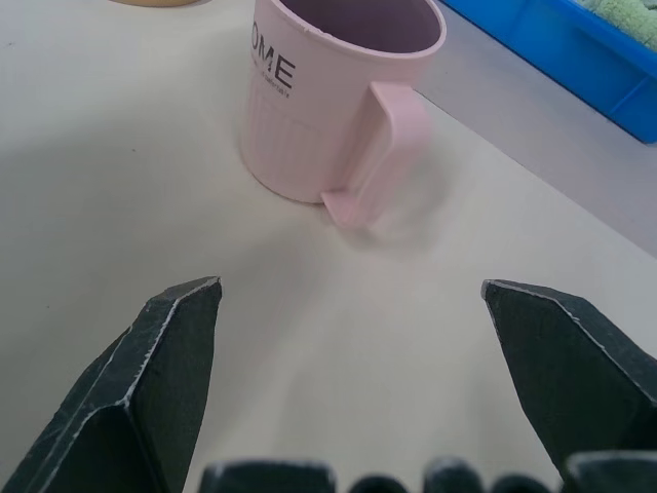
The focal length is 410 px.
Of the two, pixel x=353, y=155 and pixel x=591, y=220, which is closest to the camera?
=> pixel x=353, y=155
How far away from the viewer does pixel x=507, y=144 sit?
=> 30.8 cm
How much distance separates the camera from pixel x=543, y=177?
=> 30.0 cm
between pixel x=544, y=177 and pixel x=226, y=221 which is further from camera
=> pixel x=544, y=177
Could you estimate how far pixel x=198, y=223 is from the camera?
=> 20.2 cm
